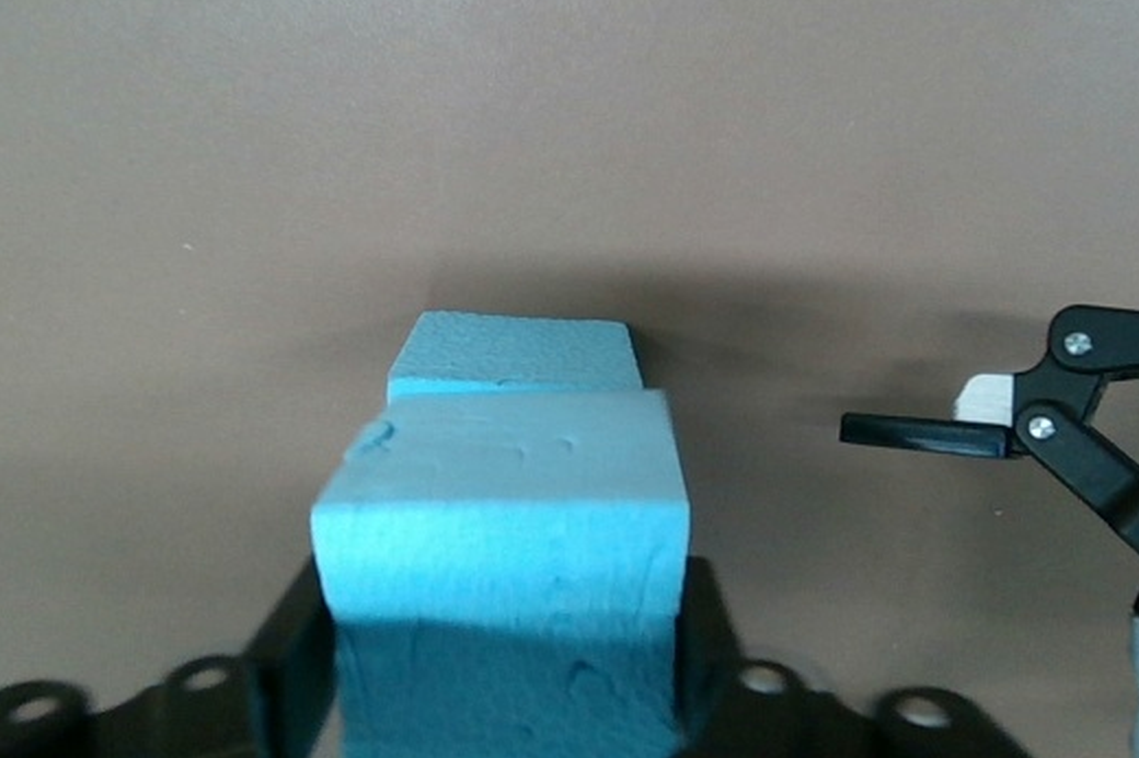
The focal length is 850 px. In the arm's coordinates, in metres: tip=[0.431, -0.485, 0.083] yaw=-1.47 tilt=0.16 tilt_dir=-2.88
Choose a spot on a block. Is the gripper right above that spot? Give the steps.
Block: at (461, 353)
Where the gripper would land: (509, 597)
Error right in the image: about -0.013 m
Error up in the image: about 0.031 m
Image right, in the arm's axes = (cos(yaw), sin(yaw)) = (cos(-1.47), sin(-1.47)) = (0.101, -0.995)
Image up, in the arm's axes = (-sin(yaw), cos(yaw)) = (0.995, 0.101)
Move = error right * image right + error up * image up = -0.013 * (0.101, -0.995) + 0.031 * (0.995, 0.101) = (0.030, 0.016) m
Goal = tip + move = (0.431, -0.485) + (0.030, 0.016) = (0.461, -0.469) m
Distance to move = sqrt(0.030^2 + 0.016^2) = 0.034 m
Lined up (within 0.02 m)? 0.034 >= 0.02, so no
